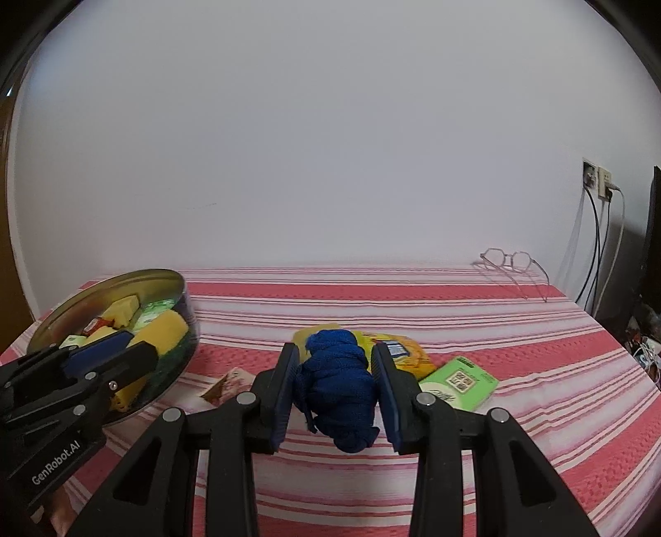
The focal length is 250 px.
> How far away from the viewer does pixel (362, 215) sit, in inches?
Pixel (362, 215) sits about 18.4 inches away.
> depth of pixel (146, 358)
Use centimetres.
It's roughly 11.6 centimetres from the lens.
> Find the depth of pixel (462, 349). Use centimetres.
The depth is 25.3 centimetres.
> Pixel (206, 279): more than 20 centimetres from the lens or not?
yes
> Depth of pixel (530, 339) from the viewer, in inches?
Roughly 9.8 inches from the viewpoint.
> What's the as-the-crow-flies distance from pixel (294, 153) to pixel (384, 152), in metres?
~0.164 metres
